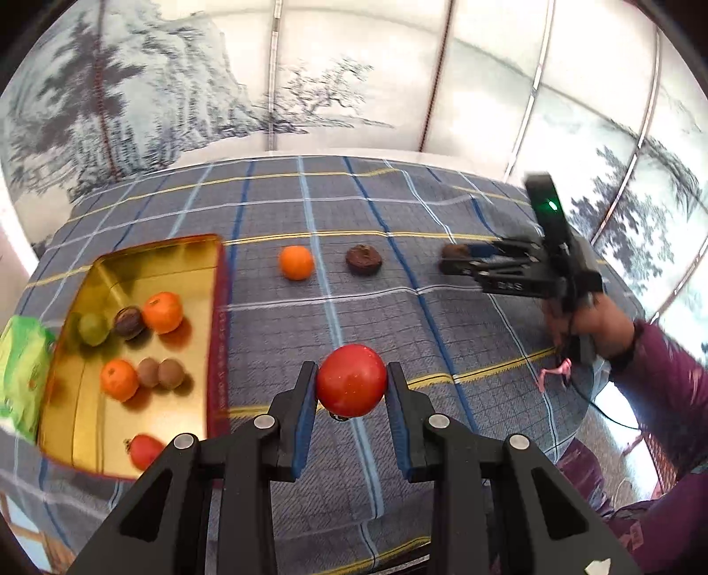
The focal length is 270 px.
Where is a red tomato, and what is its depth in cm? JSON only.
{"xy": [352, 381], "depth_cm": 9.9}
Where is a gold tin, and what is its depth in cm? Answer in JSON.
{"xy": [155, 257], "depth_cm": 25.0}
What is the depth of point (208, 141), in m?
0.590
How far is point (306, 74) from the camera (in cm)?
55.0
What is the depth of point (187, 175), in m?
0.470
